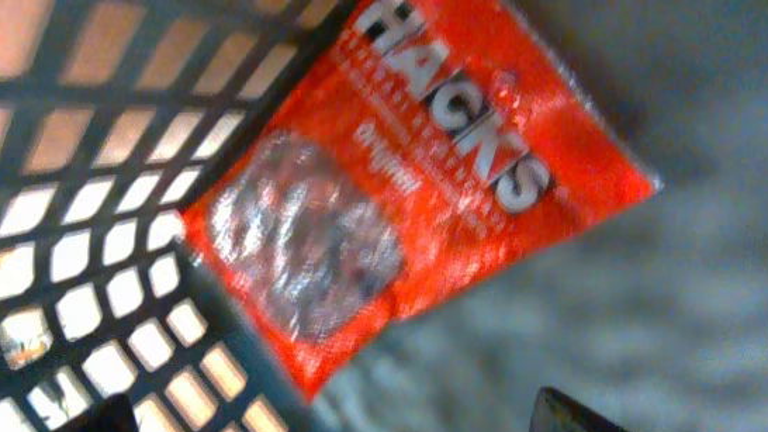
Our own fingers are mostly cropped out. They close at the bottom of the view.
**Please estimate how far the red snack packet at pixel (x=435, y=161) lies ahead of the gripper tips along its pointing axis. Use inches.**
~3.6 inches

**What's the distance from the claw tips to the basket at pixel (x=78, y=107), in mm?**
~112 millimeters

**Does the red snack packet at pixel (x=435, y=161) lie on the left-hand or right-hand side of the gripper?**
Right

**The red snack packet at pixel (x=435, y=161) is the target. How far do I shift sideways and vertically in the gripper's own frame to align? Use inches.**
Right: 1.4 inches; up: 1.2 inches

